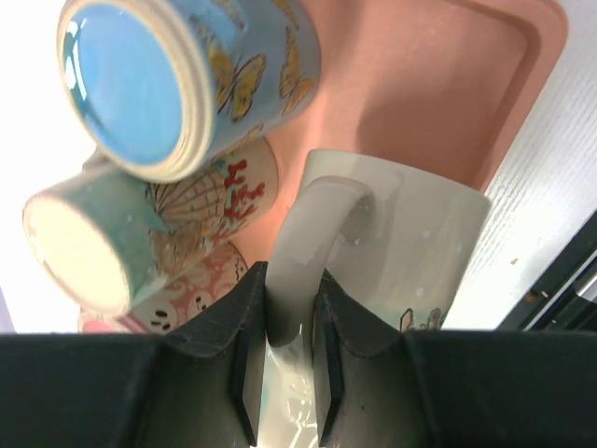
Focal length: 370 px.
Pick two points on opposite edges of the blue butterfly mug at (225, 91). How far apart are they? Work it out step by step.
Actual size ≈ 13.1 cm
Edge pixels: (65, 91), (315, 91)
Size in pixels = 315 - 65 = 250 px
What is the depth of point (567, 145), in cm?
20.0
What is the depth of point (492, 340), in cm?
3.4
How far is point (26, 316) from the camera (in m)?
0.69
